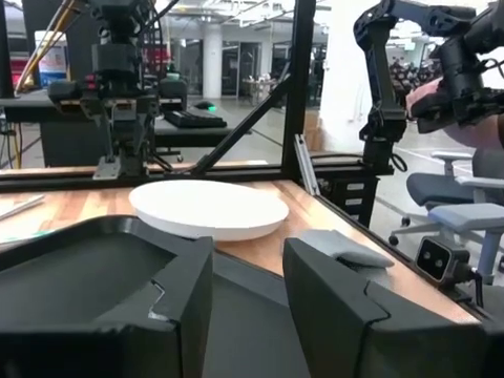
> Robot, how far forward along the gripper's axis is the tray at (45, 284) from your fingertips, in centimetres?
25.1 centimetres forward.
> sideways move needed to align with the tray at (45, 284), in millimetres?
That's 221 millimetres left.
